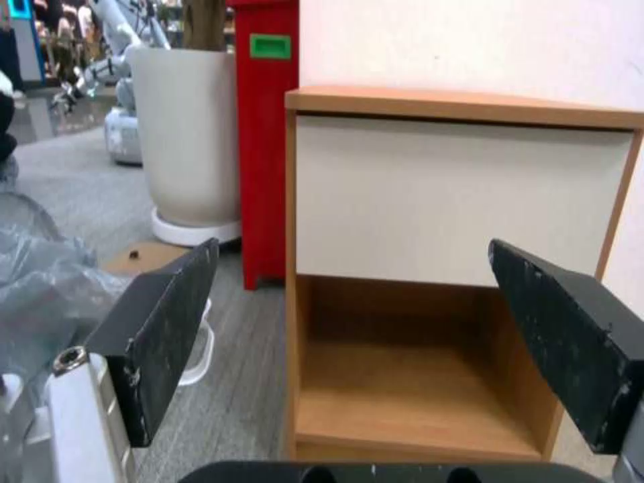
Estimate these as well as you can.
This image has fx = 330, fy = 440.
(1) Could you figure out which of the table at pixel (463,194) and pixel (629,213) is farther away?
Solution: pixel (629,213)
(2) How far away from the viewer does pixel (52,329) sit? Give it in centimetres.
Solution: 58.3 cm
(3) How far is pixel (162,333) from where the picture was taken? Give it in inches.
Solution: 3.5 in
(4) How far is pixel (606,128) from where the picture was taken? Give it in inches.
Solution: 13.5 in
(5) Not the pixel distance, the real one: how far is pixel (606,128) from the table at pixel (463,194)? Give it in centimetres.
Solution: 15.0 cm
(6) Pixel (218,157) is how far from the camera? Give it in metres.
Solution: 0.967 m
